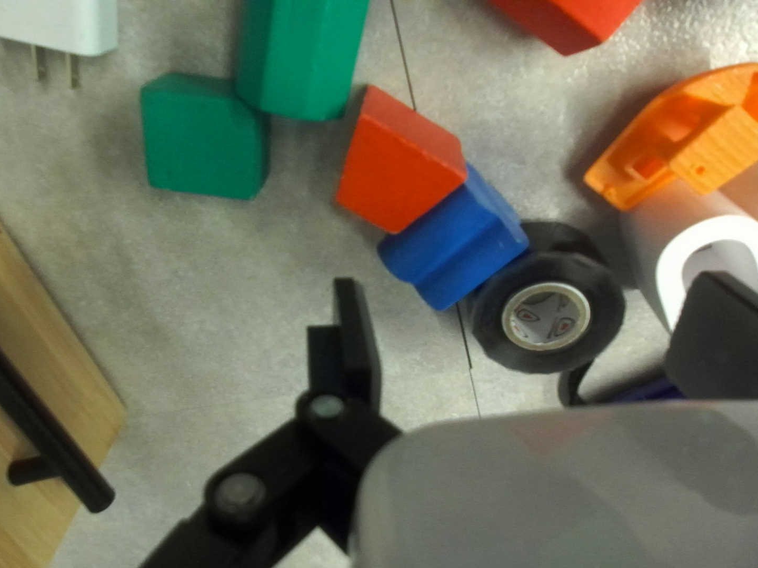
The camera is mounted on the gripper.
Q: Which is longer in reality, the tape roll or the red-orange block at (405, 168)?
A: The tape roll
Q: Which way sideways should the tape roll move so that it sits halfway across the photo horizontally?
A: Left
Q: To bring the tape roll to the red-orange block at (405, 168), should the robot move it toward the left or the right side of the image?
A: Left
